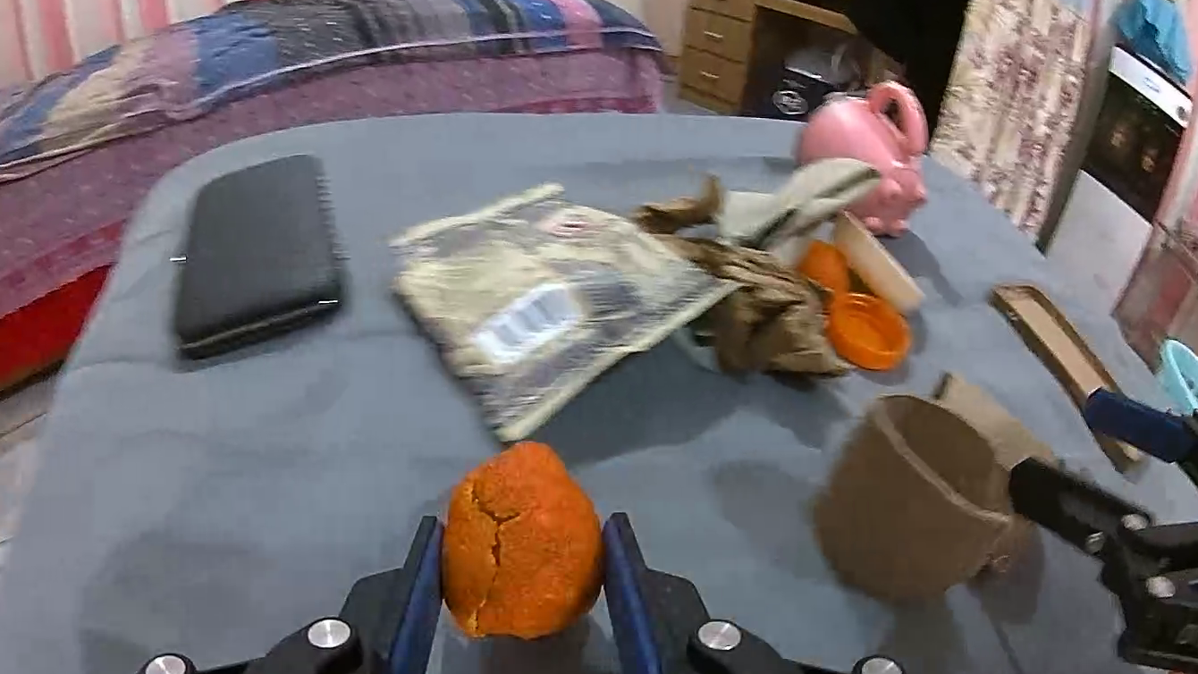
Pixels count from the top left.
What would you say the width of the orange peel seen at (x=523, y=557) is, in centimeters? 3.2 centimeters
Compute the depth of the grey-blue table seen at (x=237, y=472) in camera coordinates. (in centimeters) 16.2 centimeters
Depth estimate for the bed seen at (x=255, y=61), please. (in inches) 30.3 inches
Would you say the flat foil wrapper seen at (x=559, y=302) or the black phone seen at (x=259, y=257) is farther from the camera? the black phone
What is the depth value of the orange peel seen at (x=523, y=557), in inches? 3.9 inches
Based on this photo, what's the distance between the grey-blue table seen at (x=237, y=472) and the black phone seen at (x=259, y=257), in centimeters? 10.9 centimeters
